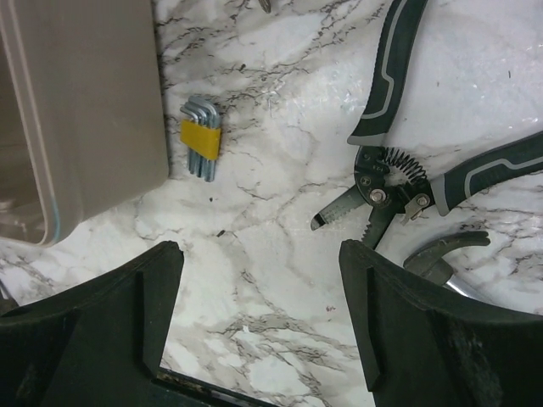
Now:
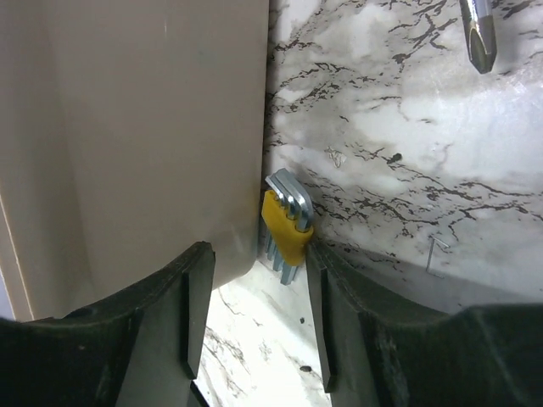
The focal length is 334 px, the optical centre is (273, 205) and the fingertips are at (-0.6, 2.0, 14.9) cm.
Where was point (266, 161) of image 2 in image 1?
[164, 101]
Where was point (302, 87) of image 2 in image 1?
[181, 45]
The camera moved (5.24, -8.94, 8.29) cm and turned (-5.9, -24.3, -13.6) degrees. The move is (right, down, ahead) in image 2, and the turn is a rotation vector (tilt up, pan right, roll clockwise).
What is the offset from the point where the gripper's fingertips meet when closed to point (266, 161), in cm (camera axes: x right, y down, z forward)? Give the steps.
Match in image 1: (164, 101)
Lens distortion: small
Corrected for the turn = (164, 101) rotated by (5.9, 24.3, 13.6) degrees = (339, 59)
Disparity in y = 59 − 161 = -102 px
Pixels from centre = 59 − 205 = -146 px
Depth = (focal length × move down − pixels from centre × move ahead) ÷ disparity = (334 × (-8.94) − (-146) × 8.29) ÷ (-102) = (-2985.96 − (-1210.34)) ÷ (-102) = -1775.62 ÷ (-102) = 17.4 cm
Right of the camera = (x − centre x) × depth ÷ focal length = (266 − 273) × 17.4 ÷ 334 = -0.4 cm
Down from the camera = (y − centre y) × depth ÷ focal length = (161 − 205) × 17.4 ÷ 334 = -2.3 cm
From the fingertips = (right, down, depth) − fingertips = (-0.4, -2.3, 17.4) − (-0.6, 2.0, 14.9) = (0.2, -4.3, 2.5) cm
Is that point where the fingertips would close? no
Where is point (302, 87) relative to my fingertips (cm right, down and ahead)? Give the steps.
Match in image 1: (181, 45)
Lens distortion: small
Corrected for the turn = (181, 45) rotated by (5.9, 24.3, 13.6) degrees = (370, -1)
Disparity in y = -1 − 87 = -88 px
Pixels from centre = -1 − 205 = -206 px
Depth = (focal length × move down − pixels from centre × move ahead) ÷ disparity = (334 × (-8.94) − (-206) × 8.29) ÷ (-88) = (-2985.96 − (-1707.74)) ÷ (-88) = -1278.22 ÷ (-88) = 14.5 cm
Right of the camera = (x − centre x) × depth ÷ focal length = (302 − 273) × 14.5 ÷ 334 = 1.3 cm
Down from the camera = (y − centre y) × depth ÷ focal length = (87 − 205) × 14.5 ÷ 334 = -5.1 cm
From the fingertips = (right, down, depth) − fingertips = (1.3, -5.1, 14.5) − (-0.6, 2.0, 14.9) = (1.9, -7.1, -0.4) cm
Is that point where the fingertips would close? no
